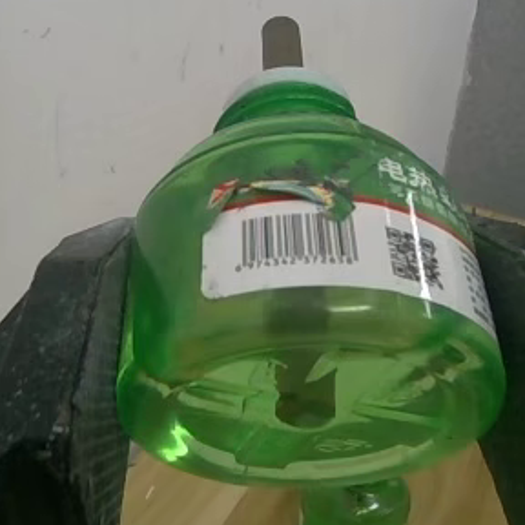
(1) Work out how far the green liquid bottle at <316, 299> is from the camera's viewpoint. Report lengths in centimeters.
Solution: ~6.4 cm.
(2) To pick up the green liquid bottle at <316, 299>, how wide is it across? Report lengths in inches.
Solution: ~1.8 in.
